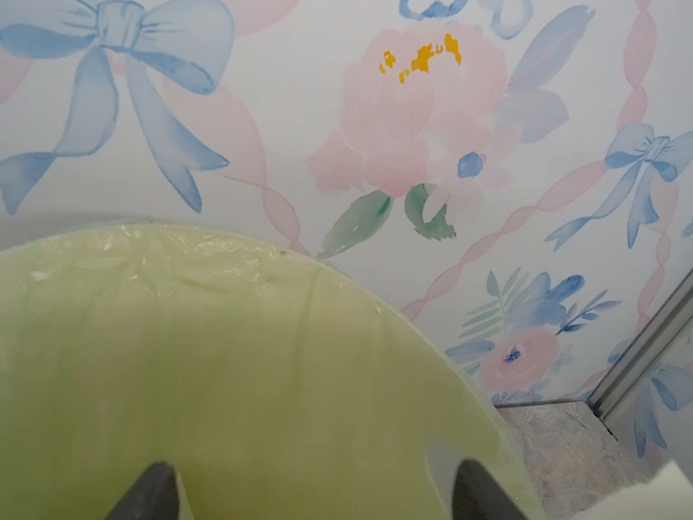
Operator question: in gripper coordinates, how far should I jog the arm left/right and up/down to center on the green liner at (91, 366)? You'd move 12.3 centimeters left and 9.9 centimeters down.
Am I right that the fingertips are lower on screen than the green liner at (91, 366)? Yes.
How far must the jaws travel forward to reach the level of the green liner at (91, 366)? Approx. 13.2 centimeters.
